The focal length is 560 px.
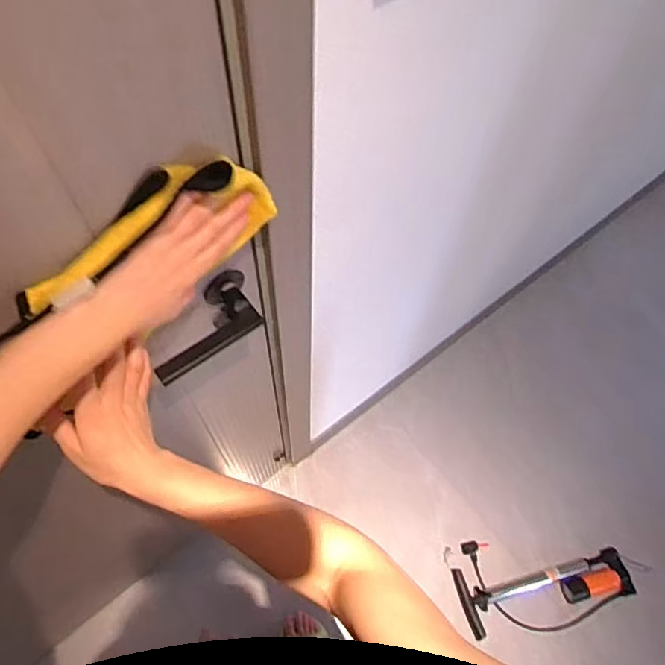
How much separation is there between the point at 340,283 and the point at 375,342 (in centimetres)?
19.5

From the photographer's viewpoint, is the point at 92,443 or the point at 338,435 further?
the point at 338,435

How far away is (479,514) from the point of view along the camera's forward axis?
149.5 cm

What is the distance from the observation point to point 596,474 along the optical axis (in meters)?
1.55

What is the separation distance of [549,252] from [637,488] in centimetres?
84.2

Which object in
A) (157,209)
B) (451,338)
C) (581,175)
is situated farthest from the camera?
(581,175)

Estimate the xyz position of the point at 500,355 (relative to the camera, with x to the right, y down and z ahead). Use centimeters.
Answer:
(52.0, 7.0, 172.6)

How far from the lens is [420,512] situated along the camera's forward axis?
1512mm

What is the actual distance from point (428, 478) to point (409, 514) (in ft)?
0.37

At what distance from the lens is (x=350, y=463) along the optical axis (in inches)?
62.49

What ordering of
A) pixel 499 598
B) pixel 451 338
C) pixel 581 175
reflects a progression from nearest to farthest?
pixel 499 598 → pixel 451 338 → pixel 581 175

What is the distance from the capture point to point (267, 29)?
0.40 metres

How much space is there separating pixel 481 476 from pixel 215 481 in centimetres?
115.5

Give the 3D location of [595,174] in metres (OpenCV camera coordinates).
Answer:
(0.936, -0.562, 1.986)

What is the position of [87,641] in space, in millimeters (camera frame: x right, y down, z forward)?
(-594, 750, 1353)

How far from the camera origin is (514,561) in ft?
4.71

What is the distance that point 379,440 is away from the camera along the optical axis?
5.243 ft

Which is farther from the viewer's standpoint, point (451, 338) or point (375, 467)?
point (451, 338)

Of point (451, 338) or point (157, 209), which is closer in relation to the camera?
point (157, 209)

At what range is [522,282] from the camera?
1.85m

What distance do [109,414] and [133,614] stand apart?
42.92 inches

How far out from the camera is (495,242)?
5.715 ft

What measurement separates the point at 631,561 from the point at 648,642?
18.5 cm
